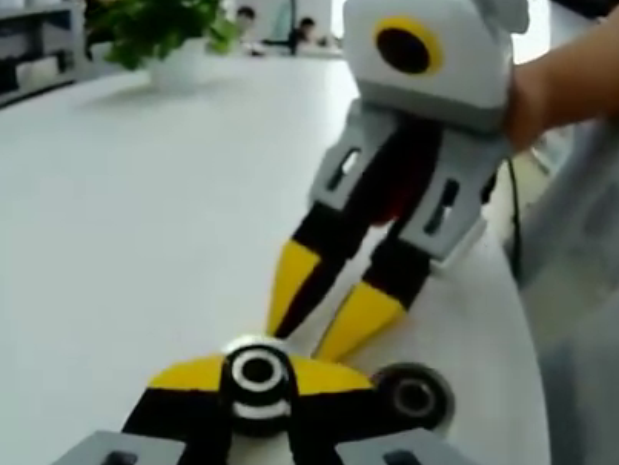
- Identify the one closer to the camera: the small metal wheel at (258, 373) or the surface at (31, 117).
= small metal wheel at (258, 373)
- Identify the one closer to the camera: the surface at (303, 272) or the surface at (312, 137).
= surface at (303, 272)
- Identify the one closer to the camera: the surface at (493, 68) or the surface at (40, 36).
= surface at (493, 68)
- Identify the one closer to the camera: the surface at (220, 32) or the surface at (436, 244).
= surface at (436, 244)
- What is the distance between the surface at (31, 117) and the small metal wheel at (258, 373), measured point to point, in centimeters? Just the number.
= 77.1
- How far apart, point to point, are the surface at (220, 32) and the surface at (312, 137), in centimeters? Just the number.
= 43.0
